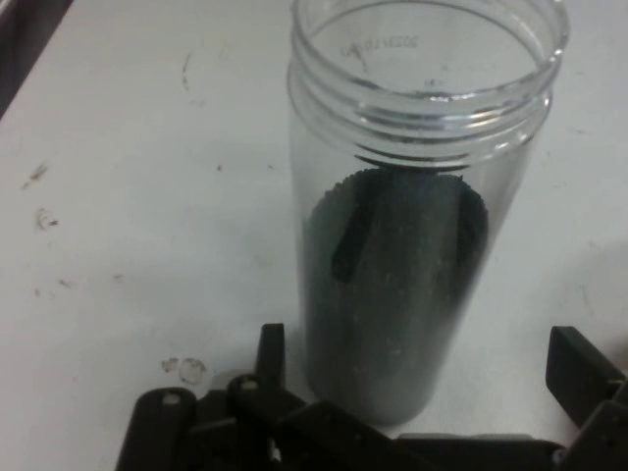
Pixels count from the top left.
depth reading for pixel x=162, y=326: 28.7cm
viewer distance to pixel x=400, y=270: 16.7cm
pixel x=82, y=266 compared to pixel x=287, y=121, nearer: Pixel x=82, y=266
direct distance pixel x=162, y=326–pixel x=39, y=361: 5.6cm
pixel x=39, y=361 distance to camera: 27.6cm
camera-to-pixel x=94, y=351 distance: 27.9cm
